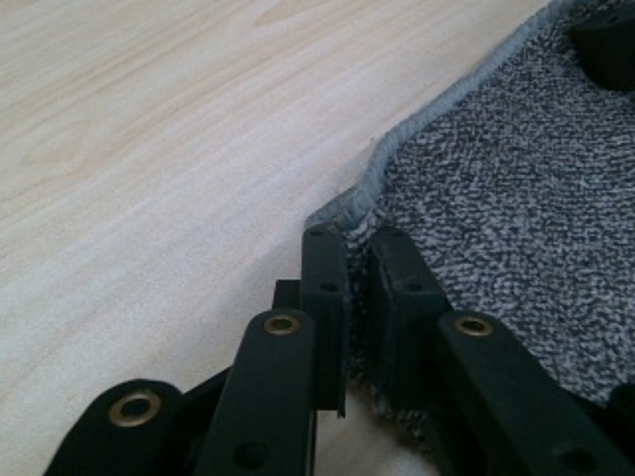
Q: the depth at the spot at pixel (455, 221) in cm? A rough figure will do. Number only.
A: 10
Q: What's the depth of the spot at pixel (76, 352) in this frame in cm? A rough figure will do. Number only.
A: 10
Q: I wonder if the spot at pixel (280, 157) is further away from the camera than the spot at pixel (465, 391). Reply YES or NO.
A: YES.
